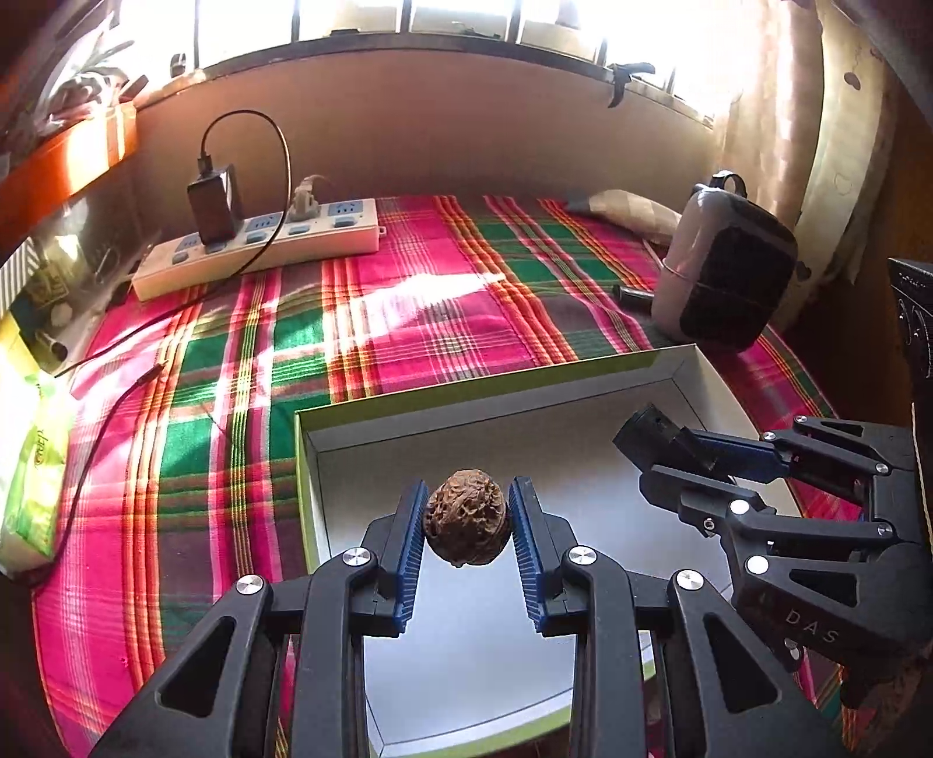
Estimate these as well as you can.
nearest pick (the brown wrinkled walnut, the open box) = the brown wrinkled walnut
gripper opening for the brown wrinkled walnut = 3 cm
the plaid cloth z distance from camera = 25 cm
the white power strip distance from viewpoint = 25 cm
